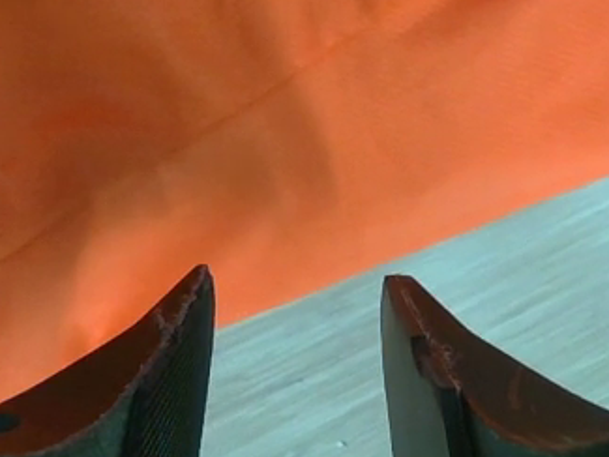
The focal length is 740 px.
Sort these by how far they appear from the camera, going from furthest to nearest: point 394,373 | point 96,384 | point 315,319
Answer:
point 315,319, point 394,373, point 96,384

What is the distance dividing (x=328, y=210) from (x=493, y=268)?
7.9 centimetres

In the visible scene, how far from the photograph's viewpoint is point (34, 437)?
0.227 feet

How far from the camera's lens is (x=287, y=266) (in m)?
0.196

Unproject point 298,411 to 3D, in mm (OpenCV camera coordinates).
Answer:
(-2, 61, 248)

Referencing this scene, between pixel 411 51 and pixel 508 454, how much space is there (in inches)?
5.01

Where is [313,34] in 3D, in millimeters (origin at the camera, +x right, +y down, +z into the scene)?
(2, -43, 160)

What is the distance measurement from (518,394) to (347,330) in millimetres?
148

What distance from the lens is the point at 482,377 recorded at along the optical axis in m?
0.091

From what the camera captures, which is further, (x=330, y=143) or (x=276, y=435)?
(x=276, y=435)

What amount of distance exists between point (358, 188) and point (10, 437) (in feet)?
0.420

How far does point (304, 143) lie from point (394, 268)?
0.064 metres

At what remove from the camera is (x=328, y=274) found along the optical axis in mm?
205

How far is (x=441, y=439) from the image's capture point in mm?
83

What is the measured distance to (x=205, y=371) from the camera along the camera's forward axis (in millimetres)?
134

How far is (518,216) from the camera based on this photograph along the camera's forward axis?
229 millimetres

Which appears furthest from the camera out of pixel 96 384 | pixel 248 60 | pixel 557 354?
pixel 557 354

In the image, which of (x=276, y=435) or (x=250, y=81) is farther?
(x=276, y=435)

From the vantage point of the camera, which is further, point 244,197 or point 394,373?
point 244,197

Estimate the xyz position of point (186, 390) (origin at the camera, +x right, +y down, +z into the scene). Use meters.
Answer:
(-0.018, 0.024, 0.111)

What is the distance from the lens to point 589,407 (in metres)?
0.081

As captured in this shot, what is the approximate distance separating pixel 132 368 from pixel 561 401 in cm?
5.2

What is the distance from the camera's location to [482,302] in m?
0.251
